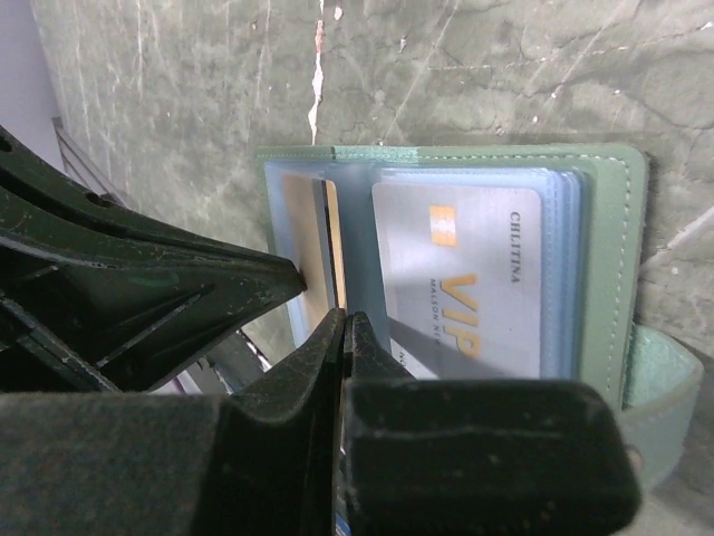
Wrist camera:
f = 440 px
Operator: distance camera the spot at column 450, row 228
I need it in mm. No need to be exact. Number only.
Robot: 117
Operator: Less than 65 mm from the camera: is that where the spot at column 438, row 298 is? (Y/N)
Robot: N
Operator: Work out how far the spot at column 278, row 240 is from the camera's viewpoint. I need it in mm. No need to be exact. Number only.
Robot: 200
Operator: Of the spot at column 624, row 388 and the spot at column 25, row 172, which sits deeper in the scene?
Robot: spot at column 25, row 172
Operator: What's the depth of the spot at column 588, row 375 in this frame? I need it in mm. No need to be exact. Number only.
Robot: 108
